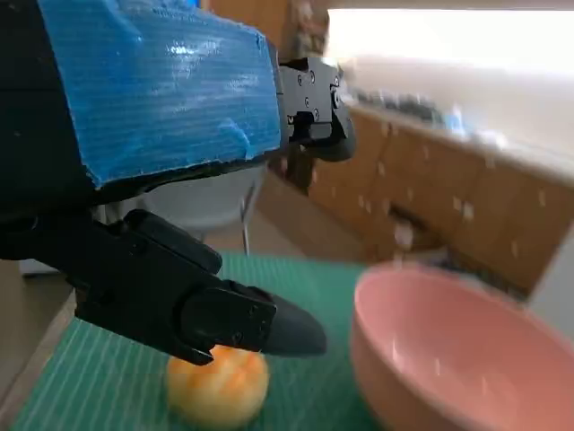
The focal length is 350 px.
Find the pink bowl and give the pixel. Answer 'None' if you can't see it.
(x=457, y=345)
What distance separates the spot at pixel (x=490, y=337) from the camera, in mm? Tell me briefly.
Relative to the camera, the spot at pixel (x=490, y=337) sits at a depth of 352 mm.
